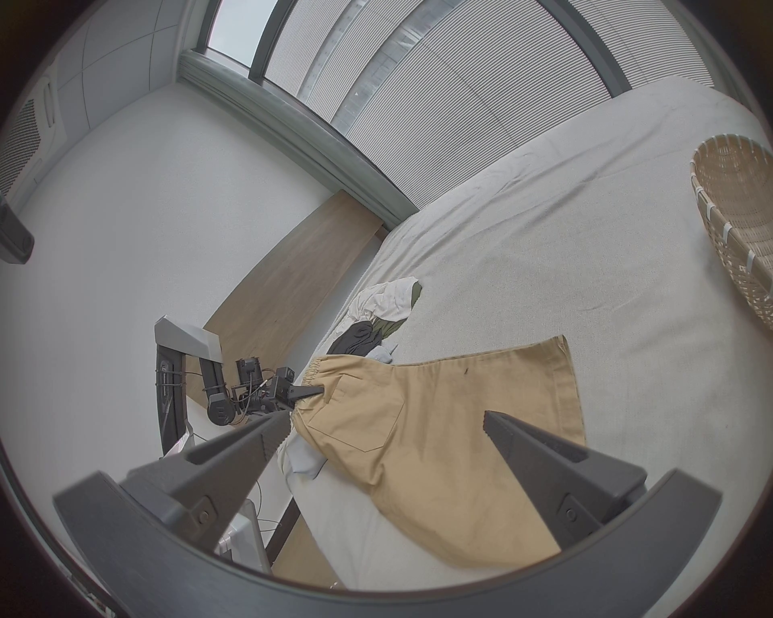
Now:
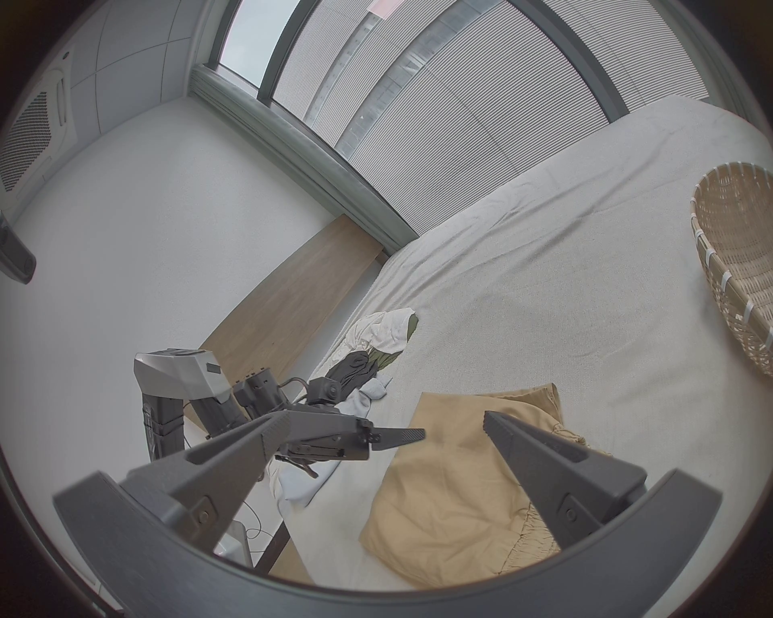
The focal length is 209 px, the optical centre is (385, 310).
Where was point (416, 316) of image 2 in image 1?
[419, 284]
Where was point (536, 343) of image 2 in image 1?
[543, 300]
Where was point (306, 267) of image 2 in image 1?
[306, 243]
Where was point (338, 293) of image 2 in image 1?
[339, 269]
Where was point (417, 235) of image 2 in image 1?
[417, 209]
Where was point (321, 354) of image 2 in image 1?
[325, 328]
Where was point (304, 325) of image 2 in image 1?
[306, 302]
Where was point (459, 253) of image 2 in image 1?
[461, 222]
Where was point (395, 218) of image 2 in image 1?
[394, 192]
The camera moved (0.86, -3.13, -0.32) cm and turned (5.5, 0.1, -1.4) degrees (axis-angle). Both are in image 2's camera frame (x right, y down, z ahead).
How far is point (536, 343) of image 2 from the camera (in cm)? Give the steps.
In image 1: (543, 300)
Lens distortion: too large to triangulate
Estimated depth: about 25.4 cm
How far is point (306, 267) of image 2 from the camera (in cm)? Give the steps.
In image 1: (306, 243)
Lens distortion: small
Without the rotation = (306, 243) rotated by (-5.5, -0.1, 1.4) degrees = (309, 263)
Parallax in y = 263 - 267 = -4 px, too small to triangulate
Estimated depth: about 114.5 cm
